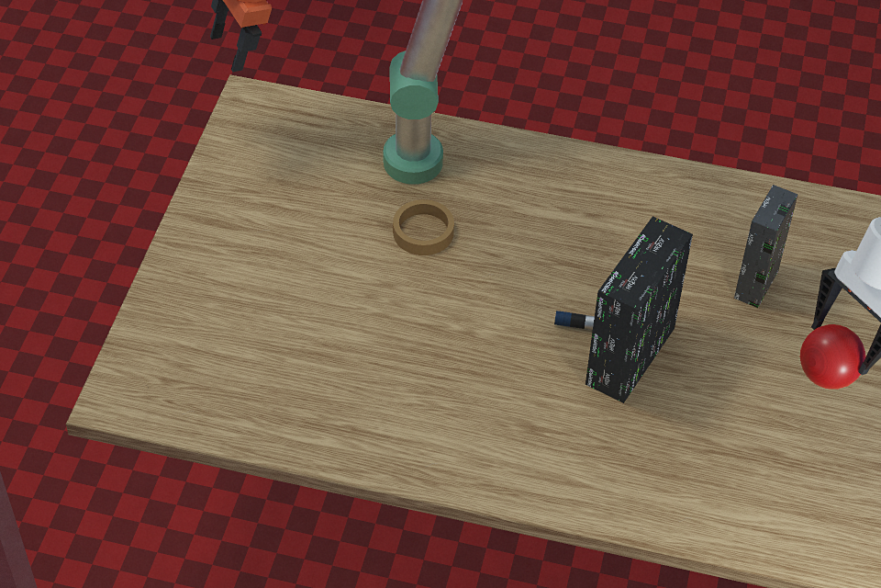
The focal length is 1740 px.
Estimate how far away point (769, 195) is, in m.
2.521
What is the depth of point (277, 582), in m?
3.360
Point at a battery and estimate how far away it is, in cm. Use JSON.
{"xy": [574, 320], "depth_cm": 256.7}
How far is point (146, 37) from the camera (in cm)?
434.0
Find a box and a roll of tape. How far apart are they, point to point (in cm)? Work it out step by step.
Box: pixel (765, 245), depth ≈ 251.0 cm
Roll of tape: pixel (418, 244), depth ≈ 264.9 cm
Offset in the image plane ≈ 50.2 cm
Depth offset = 264.9 - 251.0 = 13.9 cm
Distance = √(offset in the image plane² + depth offset²) = √(50.2² + 13.9²) = 52.1 cm
